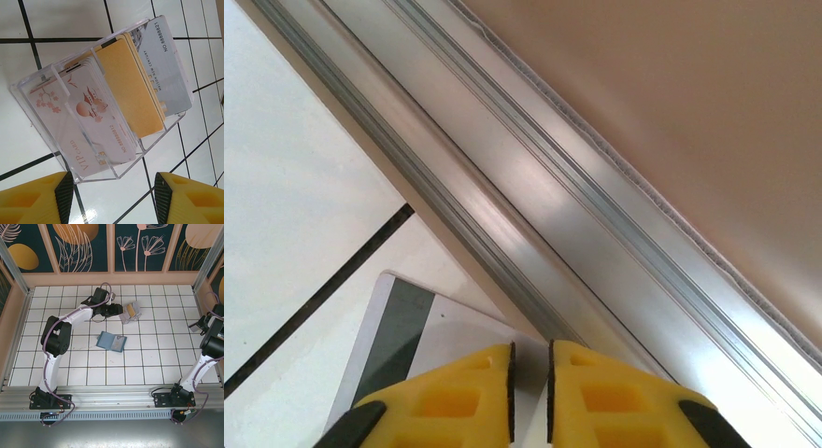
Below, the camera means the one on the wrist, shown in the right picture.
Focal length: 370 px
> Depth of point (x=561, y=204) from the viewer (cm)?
The depth is 12.0 cm.
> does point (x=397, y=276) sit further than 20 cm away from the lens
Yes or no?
No
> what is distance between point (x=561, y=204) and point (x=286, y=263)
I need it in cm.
8.6 cm or so.
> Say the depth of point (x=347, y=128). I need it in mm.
109 mm.
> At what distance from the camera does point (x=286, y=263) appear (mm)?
That's 110 mm.
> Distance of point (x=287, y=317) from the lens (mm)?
Approximately 108 mm.
